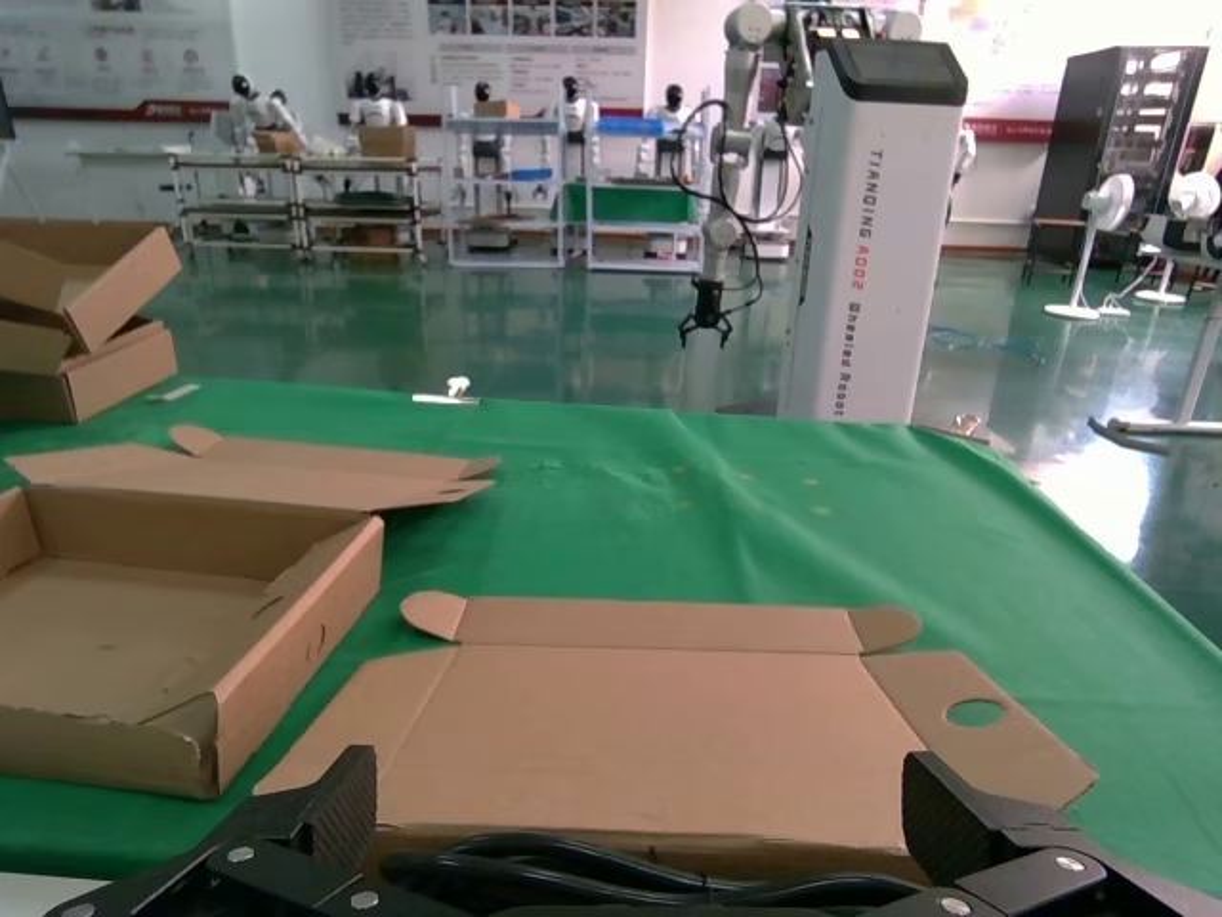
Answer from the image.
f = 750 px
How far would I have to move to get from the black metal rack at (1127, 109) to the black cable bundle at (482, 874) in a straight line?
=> Approx. 5.890 m
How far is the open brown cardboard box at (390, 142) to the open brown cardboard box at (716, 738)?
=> Approx. 5.675 m
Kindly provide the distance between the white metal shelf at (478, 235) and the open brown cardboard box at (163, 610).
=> Approx. 5.369 m
